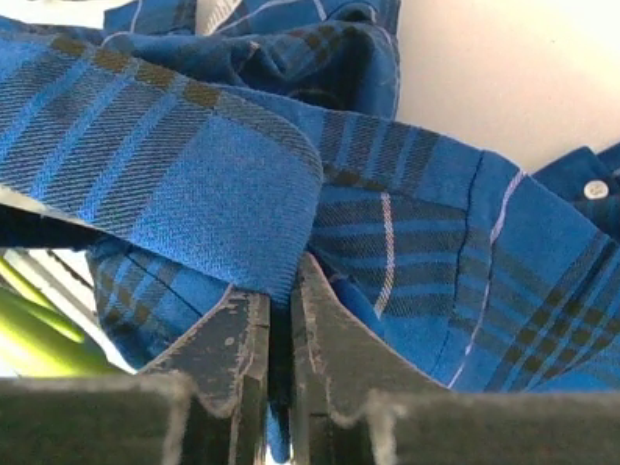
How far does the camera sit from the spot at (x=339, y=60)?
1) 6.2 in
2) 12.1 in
2)
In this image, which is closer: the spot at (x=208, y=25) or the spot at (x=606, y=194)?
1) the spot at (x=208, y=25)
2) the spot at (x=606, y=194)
2)
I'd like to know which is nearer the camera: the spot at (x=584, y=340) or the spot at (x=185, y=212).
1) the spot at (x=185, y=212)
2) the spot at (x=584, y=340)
1)
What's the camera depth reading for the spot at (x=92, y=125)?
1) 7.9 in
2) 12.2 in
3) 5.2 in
3)
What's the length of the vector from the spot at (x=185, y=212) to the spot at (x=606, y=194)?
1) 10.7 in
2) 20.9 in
1)
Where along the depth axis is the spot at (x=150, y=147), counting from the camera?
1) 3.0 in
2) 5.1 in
2)
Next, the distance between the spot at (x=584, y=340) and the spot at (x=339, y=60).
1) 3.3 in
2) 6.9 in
2)
